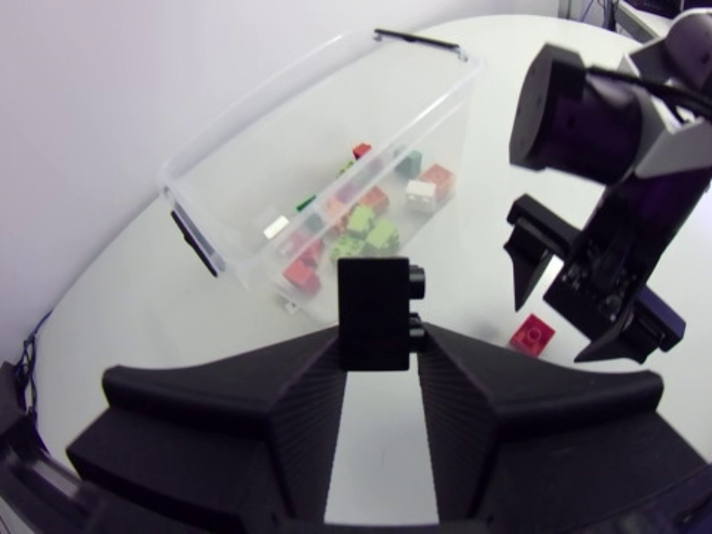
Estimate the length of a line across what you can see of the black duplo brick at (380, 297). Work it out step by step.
Physical size: about 3.4 cm
Endpoints: (380, 256), (382, 371)
Size in the image = sqrt((382 - 380)^2 + (371 - 256)^2) = 115 px
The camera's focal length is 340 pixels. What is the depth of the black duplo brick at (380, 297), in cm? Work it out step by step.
Distance = focal length * physical size / size in the image = 340 * 3.4 / 115 = 10.1 cm
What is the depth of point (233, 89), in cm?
52.5
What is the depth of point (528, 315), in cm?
31.3
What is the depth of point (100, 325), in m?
0.40
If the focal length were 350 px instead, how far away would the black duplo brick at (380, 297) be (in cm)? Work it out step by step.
Distance = focal length * physical size / size in the image = 350 * 3.4 / 115 = 10.3 cm
